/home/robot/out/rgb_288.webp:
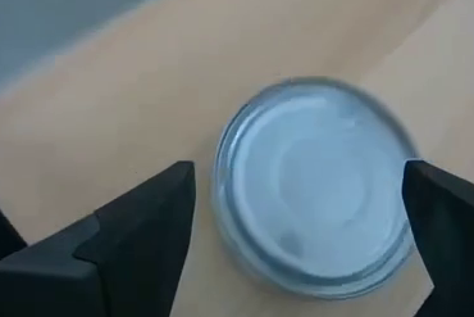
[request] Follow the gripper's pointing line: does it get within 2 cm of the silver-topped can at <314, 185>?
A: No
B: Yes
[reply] A
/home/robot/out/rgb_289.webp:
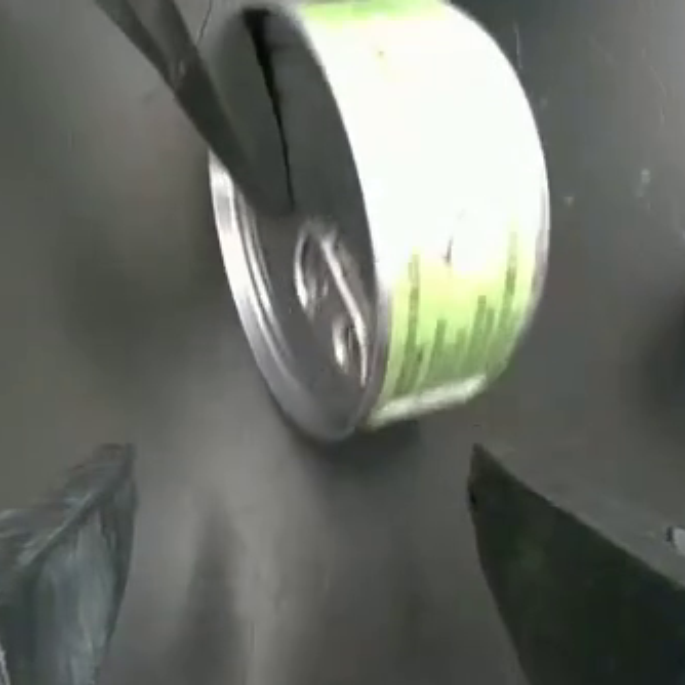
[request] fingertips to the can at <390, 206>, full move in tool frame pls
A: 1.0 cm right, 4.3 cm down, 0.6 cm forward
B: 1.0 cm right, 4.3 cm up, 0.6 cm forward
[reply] B
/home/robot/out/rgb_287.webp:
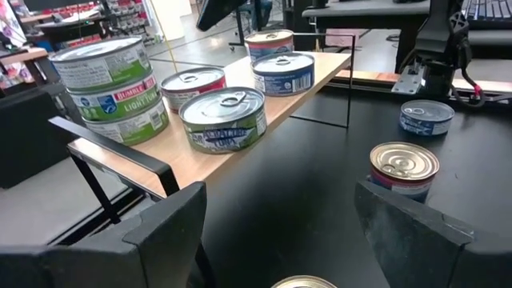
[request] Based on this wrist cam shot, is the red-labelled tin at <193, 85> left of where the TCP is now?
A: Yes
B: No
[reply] A
